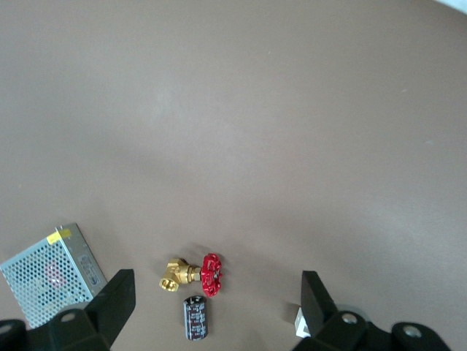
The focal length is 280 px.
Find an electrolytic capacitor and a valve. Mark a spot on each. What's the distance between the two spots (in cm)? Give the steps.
Electrolytic capacitor: pixel (195, 303), depth ~ 36.2 cm
Valve: pixel (179, 273), depth ~ 35.6 cm
Difference in the image plane ~ 4.5 cm
Depth difference = 36.2 - 35.6 = 0.6 cm
Straight-line distance = sqrt(difference in the image plane**2 + depth difference**2) = sqrt(4.5**2 + 0.6**2) = 4.5 cm
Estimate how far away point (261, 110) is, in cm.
37.0
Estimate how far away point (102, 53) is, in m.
0.391
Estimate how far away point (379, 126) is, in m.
0.354
